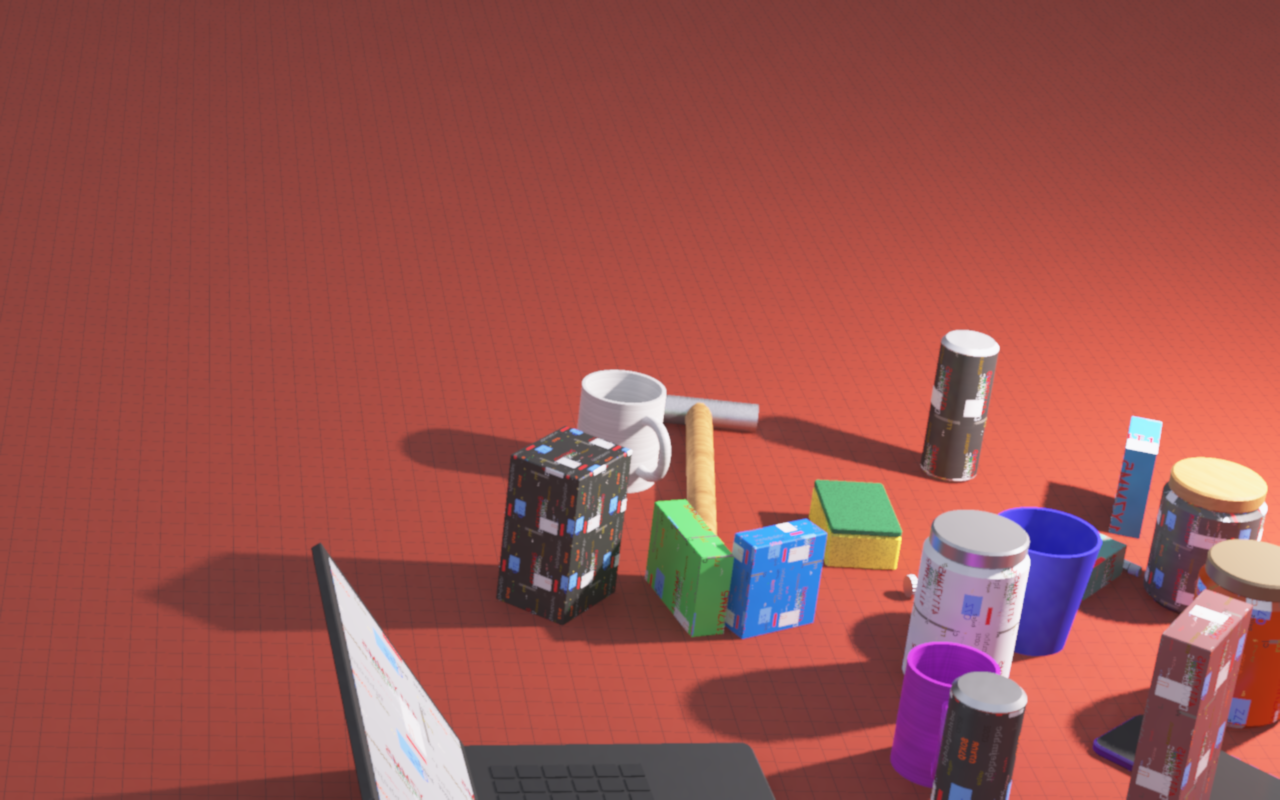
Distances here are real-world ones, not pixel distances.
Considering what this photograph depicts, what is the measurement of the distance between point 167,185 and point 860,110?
0.984m

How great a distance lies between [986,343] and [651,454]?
0.327 m

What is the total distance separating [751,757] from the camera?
200.7 centimetres

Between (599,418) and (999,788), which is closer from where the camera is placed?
(999,788)

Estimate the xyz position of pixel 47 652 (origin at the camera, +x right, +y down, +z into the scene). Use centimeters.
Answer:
(-44.7, 19.0, 205.6)

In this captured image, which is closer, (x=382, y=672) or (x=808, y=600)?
(x=382, y=672)

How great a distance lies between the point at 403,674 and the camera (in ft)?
6.251

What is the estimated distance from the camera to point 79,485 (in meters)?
2.316

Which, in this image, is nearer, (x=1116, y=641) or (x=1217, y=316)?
(x=1116, y=641)

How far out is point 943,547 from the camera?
2098 millimetres

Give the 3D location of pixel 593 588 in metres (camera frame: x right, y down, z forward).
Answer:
(-0.038, 0.153, 2.210)

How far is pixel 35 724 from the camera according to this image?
6.435 feet

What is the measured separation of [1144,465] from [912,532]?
0.708ft

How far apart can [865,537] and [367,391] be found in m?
0.522

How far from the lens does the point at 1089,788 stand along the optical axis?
2.044m

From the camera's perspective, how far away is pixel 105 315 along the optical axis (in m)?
2.657

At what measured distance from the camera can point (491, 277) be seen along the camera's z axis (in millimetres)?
2863

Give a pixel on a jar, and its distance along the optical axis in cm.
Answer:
[971, 584], 209.1 cm
